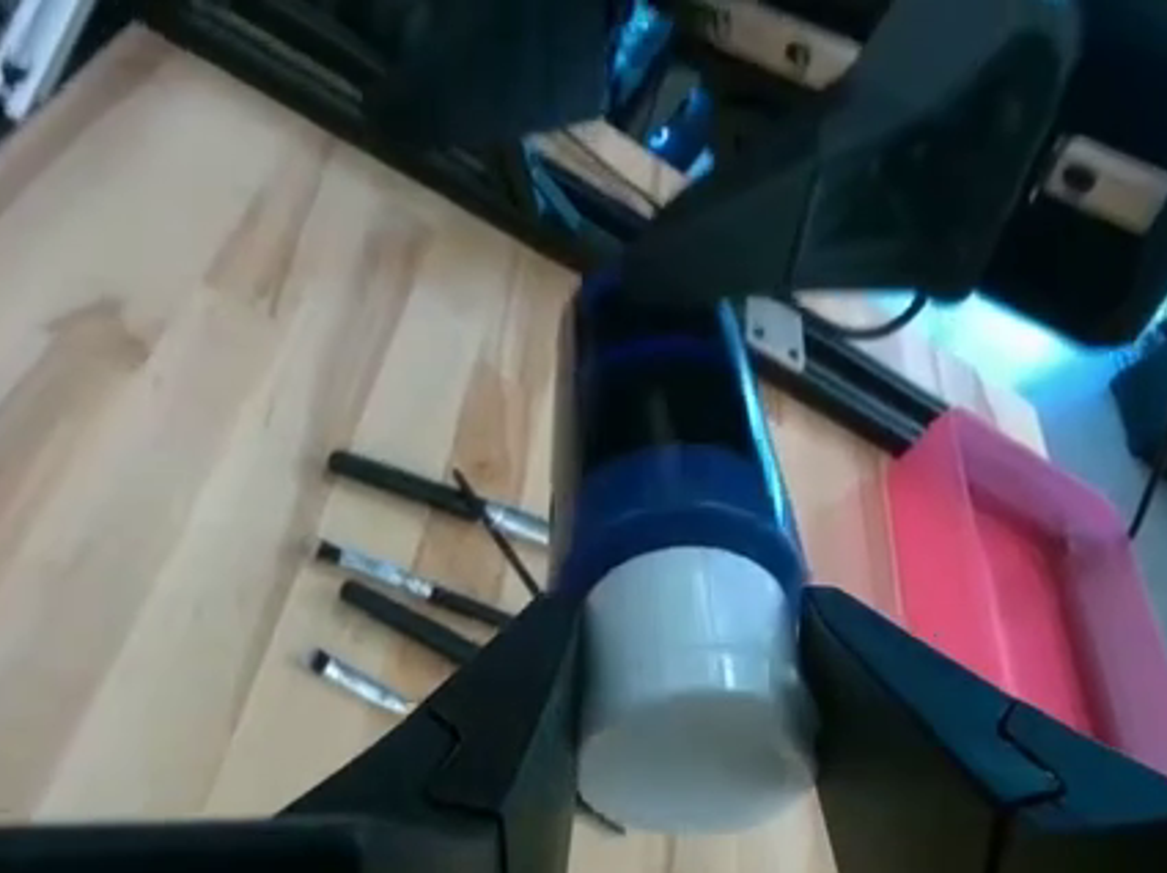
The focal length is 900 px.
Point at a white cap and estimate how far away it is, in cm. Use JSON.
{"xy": [696, 750], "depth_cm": 9.1}
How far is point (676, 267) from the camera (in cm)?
13.7
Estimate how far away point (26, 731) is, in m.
0.283
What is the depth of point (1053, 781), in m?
0.062
